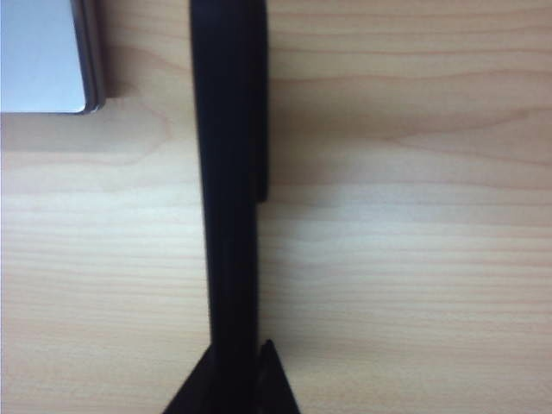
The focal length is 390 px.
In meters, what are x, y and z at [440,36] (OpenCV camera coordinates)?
(0.054, -0.057, 0.133)

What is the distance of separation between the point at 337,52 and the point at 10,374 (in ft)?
0.707

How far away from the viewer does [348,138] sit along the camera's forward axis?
14.6 centimetres

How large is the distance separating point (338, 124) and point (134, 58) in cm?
7.7

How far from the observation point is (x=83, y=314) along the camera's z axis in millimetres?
180

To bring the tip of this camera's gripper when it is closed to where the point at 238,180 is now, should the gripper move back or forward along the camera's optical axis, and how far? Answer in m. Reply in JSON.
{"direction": "back", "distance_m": 0.035}

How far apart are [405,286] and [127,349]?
13.1 cm

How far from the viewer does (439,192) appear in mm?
152

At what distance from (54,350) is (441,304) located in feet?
0.590

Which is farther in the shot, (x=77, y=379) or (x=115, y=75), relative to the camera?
(x=77, y=379)

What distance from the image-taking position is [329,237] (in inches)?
6.32

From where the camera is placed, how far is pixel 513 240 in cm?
15.7

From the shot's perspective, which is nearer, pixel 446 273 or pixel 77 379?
pixel 446 273

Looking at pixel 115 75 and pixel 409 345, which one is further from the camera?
pixel 409 345

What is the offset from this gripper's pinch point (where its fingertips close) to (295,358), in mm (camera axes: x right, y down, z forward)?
(16, 34, 87)

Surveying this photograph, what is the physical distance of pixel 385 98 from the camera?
141mm

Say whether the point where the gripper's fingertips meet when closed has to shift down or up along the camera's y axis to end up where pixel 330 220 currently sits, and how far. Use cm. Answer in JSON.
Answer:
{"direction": "up", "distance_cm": 3.1}

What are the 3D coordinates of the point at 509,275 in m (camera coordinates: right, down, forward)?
(0.094, 0.029, 0.162)

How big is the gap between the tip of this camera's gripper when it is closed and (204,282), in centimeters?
7.9

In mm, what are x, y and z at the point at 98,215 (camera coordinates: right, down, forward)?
(-75, 4, 162)

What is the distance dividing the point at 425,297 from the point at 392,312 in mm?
15

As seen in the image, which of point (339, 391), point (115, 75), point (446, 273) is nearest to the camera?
point (115, 75)

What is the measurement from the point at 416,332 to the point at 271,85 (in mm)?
122

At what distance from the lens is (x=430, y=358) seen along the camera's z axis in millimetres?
179

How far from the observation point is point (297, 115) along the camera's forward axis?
0.474ft

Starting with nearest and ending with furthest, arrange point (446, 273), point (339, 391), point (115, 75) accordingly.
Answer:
point (115, 75), point (446, 273), point (339, 391)

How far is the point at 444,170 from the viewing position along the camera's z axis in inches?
5.85
